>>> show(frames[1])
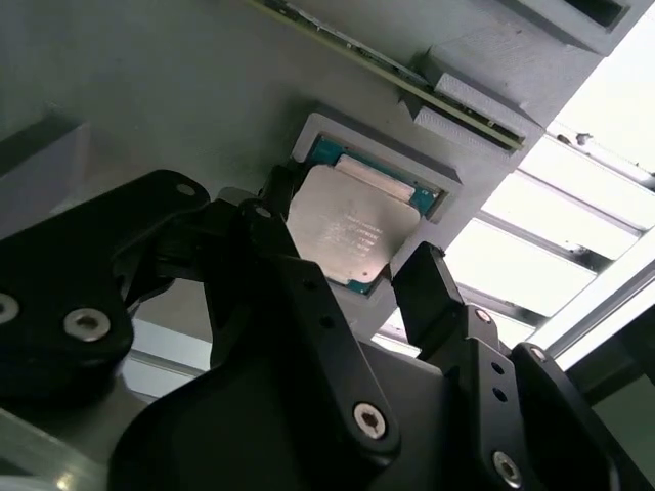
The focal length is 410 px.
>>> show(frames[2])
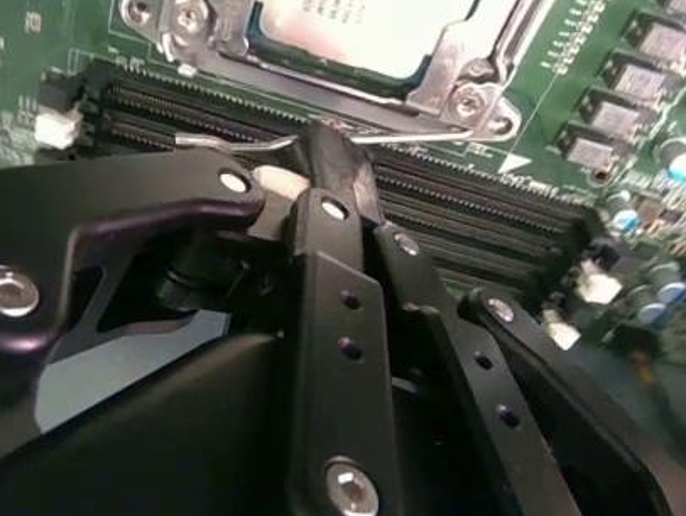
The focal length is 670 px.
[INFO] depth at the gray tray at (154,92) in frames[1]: 134 mm.
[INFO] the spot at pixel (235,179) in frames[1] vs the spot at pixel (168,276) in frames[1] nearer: The spot at pixel (168,276) in frames[1].
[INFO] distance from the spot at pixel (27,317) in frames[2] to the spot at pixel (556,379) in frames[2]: 80 mm.
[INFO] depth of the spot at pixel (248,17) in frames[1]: 121 mm.
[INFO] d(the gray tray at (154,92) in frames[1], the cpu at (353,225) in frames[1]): 81 mm.
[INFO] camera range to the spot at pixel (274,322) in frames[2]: 95 mm.
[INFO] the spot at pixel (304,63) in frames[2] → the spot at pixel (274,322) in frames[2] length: 86 mm.
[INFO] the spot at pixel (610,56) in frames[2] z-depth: 163 mm.
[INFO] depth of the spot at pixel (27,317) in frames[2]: 66 mm.
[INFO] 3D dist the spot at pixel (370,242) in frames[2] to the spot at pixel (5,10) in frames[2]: 111 mm.
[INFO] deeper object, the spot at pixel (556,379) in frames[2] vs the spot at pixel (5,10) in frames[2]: The spot at pixel (5,10) in frames[2].
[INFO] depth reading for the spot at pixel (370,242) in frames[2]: 124 mm.
